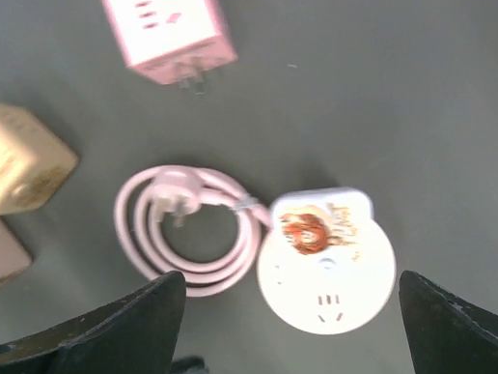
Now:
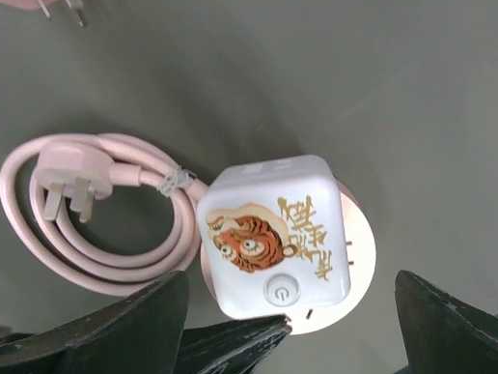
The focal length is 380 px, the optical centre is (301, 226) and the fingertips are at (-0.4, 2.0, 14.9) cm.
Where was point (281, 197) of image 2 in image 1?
[330, 202]
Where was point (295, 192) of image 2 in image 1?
[340, 199]
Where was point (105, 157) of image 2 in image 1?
[199, 182]
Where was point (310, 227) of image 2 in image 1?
[348, 224]
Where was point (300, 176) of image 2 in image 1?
[344, 190]
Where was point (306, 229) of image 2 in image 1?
[346, 225]
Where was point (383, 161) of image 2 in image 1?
[401, 200]
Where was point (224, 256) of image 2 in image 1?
[288, 241]
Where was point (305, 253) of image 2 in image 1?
[344, 243]
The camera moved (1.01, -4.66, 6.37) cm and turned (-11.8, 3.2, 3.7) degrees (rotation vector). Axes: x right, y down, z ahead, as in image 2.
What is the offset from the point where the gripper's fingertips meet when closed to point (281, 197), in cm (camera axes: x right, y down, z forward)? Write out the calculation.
In image 1: (330, 202)
Lens distortion: small
With the camera's turn undone = (330, 202) rotated by (11.8, -3.2, -3.7) degrees = (305, 120)
Shift in y = 120 - 197 = -77 px
Pixels from centre = 120 - 226 = -106 px
Depth = (focal length * move down - pixels from centre * move ahead) / shift = (380 * (-4.66) - (-106) * 6.37) / (-77) = (-1770.8 - (-675.22)) / (-77) = -1095.58 / (-77) = 14.2 cm
Right of the camera = (x - centre x) * depth / focal length = (281 - 301) * 14.2 / 380 = -0.7 cm
Down from the camera = (y - centre y) * depth / focal length = (197 - 226) * 14.2 / 380 = -1.1 cm
From the fingertips = (right, down, depth) - fingertips = (-0.7, -1.1, 14.2) - (-0.4, 2.0, 14.9) = (-0.3, -3.1, -0.7) cm
Would closing now pinch that exact spot? no
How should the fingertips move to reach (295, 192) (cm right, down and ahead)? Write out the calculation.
In image 1: (340, 199)
Lens distortion: small
With the camera's turn undone = (340, 199) rotated by (11.8, -3.2, -3.7) degrees = (315, 116)
Shift in y = 116 - 192 = -76 px
Pixels from centre = 116 - 226 = -110 px
Depth = (focal length * move down - pixels from centre * move ahead) / shift = (380 * (-4.66) - (-110) * 6.37) / (-76) = (-1770.8 - (-700.7)) / (-76) = -1070.1 / (-76) = 14.1 cm
Right of the camera = (x - centre x) * depth / focal length = (295 - 301) * 14.1 / 380 = -0.2 cm
Down from the camera = (y - centre y) * depth / focal length = (192 - 226) * 14.1 / 380 = -1.3 cm
From the fingertips = (right, down, depth) - fingertips = (-0.2, -1.3, 14.1) - (-0.4, 2.0, 14.9) = (0.2, -3.3, -0.8) cm
Would closing now pinch that exact spot? no
